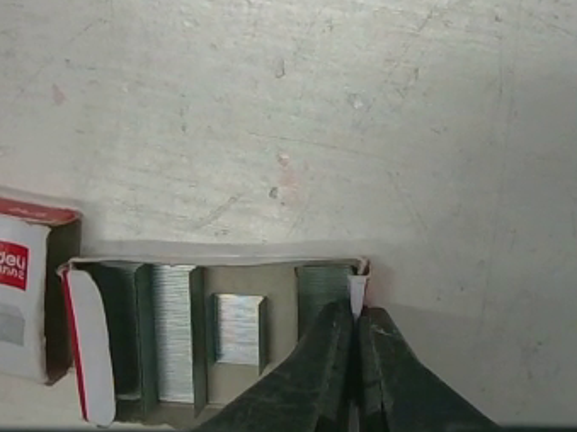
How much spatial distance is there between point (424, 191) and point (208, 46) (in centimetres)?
5.5

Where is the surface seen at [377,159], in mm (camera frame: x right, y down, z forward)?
(19, -12, 141)

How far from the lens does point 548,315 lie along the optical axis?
14.0cm

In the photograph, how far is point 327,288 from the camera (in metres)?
0.148

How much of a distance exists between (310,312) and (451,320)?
3.1cm

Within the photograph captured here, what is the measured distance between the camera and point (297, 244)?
0.150m

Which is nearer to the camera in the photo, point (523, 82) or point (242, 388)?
point (523, 82)

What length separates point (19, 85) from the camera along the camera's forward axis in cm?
15.7

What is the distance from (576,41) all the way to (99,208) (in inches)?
4.30

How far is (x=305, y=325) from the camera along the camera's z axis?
0.494ft

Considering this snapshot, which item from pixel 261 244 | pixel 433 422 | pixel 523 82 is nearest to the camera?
pixel 433 422

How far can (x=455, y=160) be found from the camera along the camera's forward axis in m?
0.138

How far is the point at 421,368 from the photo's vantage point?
0.102 m

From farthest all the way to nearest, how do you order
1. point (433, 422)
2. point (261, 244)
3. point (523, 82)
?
1. point (261, 244)
2. point (523, 82)
3. point (433, 422)

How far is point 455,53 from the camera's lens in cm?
13.3

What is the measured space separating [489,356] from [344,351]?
4.6 cm

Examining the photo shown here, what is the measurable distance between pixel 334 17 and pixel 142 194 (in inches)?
2.28

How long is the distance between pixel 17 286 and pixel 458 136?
0.333 feet

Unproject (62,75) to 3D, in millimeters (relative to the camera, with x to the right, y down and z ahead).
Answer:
(-49, -31, 154)

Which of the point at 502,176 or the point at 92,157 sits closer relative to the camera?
the point at 502,176

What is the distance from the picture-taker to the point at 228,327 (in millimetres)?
154

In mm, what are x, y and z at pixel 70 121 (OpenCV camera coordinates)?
(-48, -21, 156)

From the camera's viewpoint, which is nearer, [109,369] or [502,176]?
[502,176]
